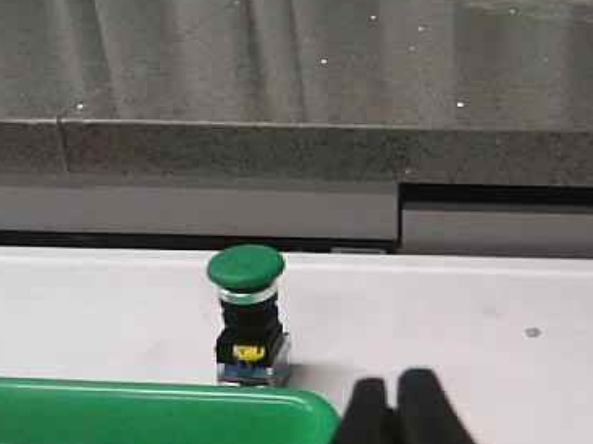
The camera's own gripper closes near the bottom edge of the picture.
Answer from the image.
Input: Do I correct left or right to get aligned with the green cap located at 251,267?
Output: left
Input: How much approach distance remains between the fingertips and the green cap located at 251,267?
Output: 256 millimeters
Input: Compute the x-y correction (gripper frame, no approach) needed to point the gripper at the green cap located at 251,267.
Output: 71 millimeters to the left / 88 millimeters down
